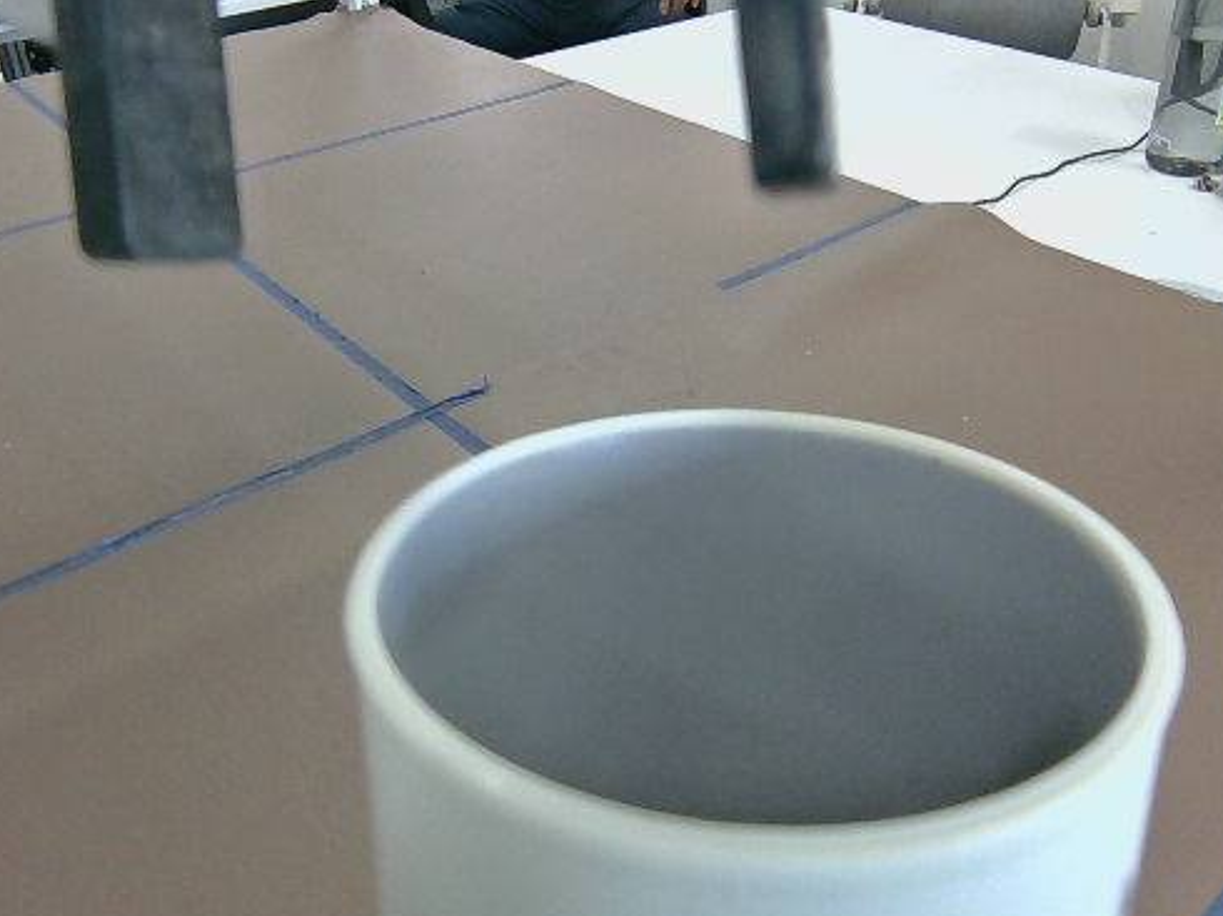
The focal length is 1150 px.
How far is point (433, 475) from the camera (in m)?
0.550
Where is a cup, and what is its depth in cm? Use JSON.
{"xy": [717, 680], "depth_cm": 13.8}
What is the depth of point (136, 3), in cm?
20.5
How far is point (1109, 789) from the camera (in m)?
0.104
